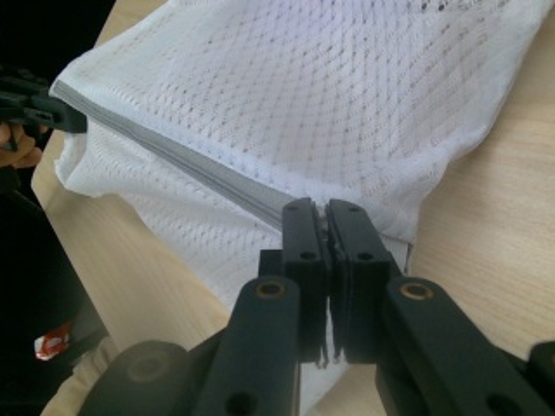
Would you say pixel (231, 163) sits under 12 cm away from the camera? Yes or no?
No
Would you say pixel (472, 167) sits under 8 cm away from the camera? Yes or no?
No
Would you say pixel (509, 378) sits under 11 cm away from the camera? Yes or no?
Yes
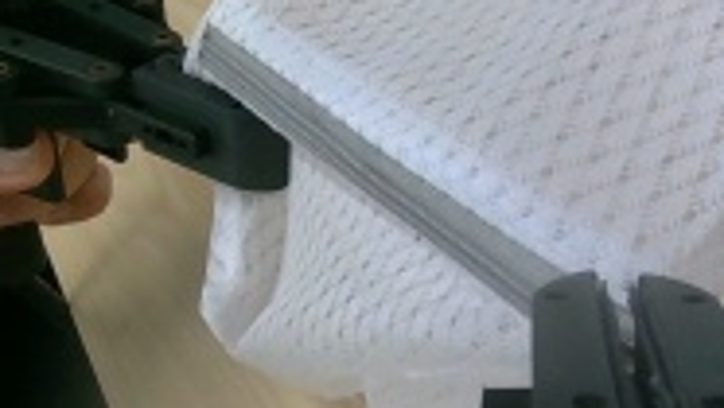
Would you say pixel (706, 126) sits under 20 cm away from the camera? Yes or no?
Yes
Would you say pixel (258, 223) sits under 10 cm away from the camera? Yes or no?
No
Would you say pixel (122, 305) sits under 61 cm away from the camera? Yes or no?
Yes
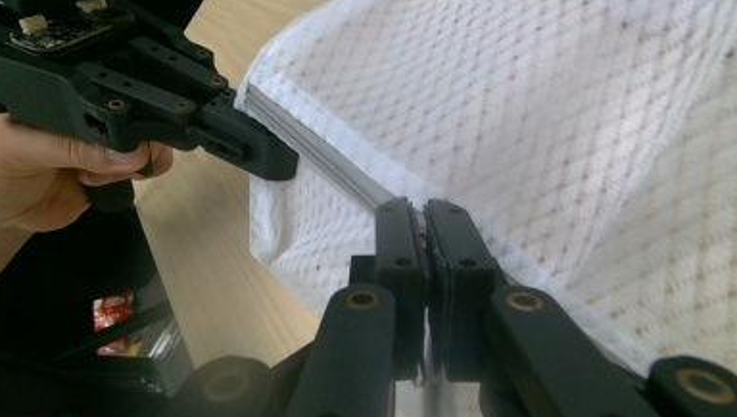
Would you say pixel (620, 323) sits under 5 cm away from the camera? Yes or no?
No
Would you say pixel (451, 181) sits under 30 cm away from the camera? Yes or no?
Yes
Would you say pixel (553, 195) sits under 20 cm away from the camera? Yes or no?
Yes
